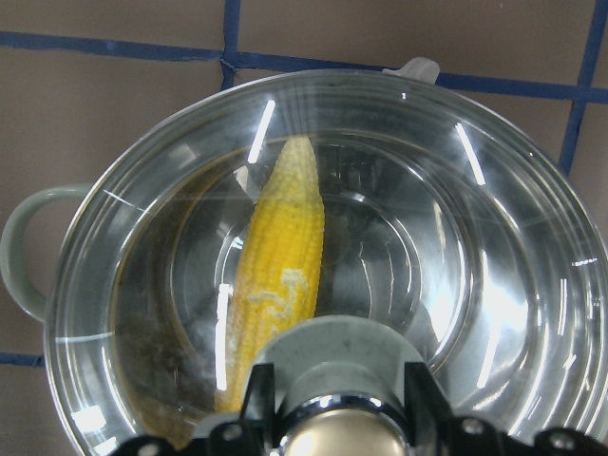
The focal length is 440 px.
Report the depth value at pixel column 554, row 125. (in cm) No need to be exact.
~31 centimetres

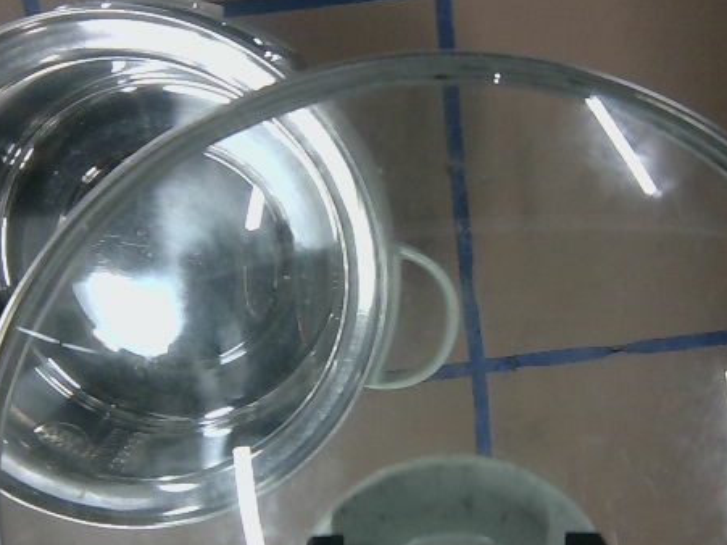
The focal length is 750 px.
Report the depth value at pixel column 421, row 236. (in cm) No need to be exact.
~45 centimetres

